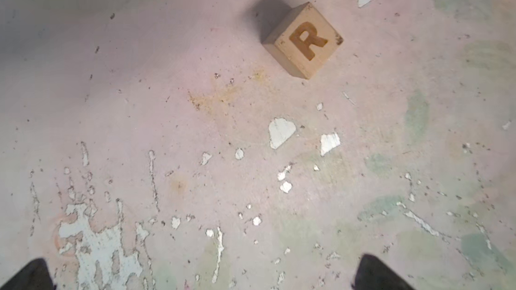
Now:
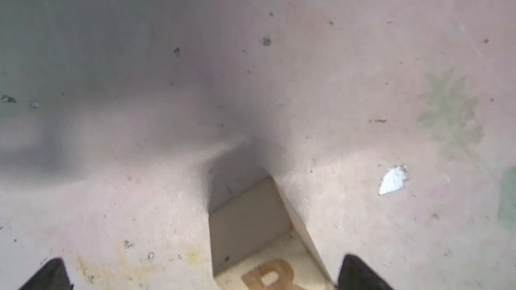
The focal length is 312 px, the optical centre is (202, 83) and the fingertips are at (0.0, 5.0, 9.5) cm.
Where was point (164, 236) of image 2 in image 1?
[237, 65]
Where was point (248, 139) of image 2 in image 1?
out of view
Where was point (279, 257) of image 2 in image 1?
[306, 21]
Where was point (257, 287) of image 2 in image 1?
[298, 43]
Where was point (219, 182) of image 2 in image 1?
[263, 20]
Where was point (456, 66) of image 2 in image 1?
out of view
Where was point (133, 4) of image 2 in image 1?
out of view
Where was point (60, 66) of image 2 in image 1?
out of view
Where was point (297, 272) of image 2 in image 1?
[318, 29]
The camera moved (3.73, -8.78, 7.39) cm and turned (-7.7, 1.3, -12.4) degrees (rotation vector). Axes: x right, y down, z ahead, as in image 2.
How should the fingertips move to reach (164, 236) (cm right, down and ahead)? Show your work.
Match in image 1: (237, 65)
Lens distortion: small
Without the rotation = (237, 65) rotated by (7.7, -1.3, 12.4) degrees = (238, 30)
Shift in y = 30 − 236 = -206 px
Pixels from centre = 30 − 83 = -53 px
Depth = (focal length × move down − pixels from centre × move ahead) / shift = (312 × (-8.78) − (-53) × 7.39) / (-206) = (-2739.36 − (-391.67)) / (-206) = -2347.69 / (-206) = 11.4 cm
Right of the camera ≈ -1.4 cm
Down from the camera ≈ 5.2 cm
Offset = (right, down, depth) − fingertips = (-1.4, 5.2, 11.4) − (0.0, 5.0, 9.5) = (-1.4, 0.2, 1.9) cm
If I closed now, would that point be between the fingertips? no
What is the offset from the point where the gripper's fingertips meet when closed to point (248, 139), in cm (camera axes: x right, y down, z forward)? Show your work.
Match in image 1: out of view, so can't triangulate
Depth ≈ 11.1 cm
Right of the camera = (x − centre x) × depth / focal length = (248 − 202) × 11.1 / 312 = 1.6 cm
Down from the camera = (y − centre y) × depth / focal length = (139 − 83) × 11.1 / 312 = 2.0 cm
Offset = (right, down, depth) − fingertips = (1.6, 2.0, 11.1) − (0.0, 5.0, 9.5) = (1.6, -3.0, 1.6) cm
If I closed now, would that point be between the fingertips? no
